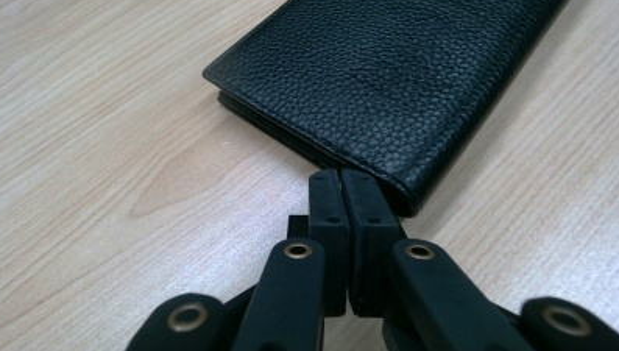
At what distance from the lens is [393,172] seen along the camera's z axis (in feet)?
0.294

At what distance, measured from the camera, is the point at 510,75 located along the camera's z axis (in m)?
0.103

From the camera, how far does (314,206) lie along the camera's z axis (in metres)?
0.080

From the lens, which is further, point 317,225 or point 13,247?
point 13,247

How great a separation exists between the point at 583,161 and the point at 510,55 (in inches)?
1.85

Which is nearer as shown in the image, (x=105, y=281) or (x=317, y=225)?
(x=317, y=225)

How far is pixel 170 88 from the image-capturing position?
0.509 feet

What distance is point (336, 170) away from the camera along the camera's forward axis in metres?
0.101

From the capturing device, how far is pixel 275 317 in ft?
0.174

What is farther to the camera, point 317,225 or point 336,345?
point 336,345

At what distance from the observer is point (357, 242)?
0.074 meters

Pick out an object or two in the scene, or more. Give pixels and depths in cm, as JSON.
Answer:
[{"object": "black wallet", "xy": [396, 77], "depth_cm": 10.4}]

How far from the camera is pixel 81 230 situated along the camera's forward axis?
12.3 centimetres

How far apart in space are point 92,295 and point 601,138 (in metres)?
0.182

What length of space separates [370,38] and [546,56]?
0.080m

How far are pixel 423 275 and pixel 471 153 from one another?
7.4cm

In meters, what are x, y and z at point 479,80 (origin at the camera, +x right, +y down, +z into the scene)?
(0.050, -0.028, 0.099)

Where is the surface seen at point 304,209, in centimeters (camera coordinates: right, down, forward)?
(-0.2, 1.2, 11.8)
